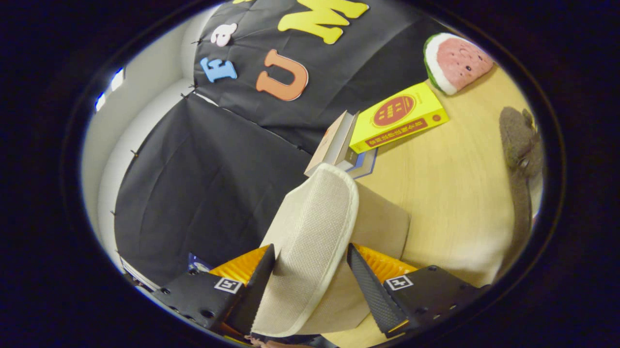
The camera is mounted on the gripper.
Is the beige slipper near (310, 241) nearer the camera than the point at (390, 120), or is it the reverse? beige slipper near (310, 241)
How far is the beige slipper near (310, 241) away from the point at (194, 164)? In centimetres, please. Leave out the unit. 112.3
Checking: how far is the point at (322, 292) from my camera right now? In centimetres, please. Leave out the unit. 9.2
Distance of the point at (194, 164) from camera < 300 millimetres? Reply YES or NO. NO
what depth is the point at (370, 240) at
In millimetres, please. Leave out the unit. 147
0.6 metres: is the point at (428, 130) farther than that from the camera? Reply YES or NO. NO
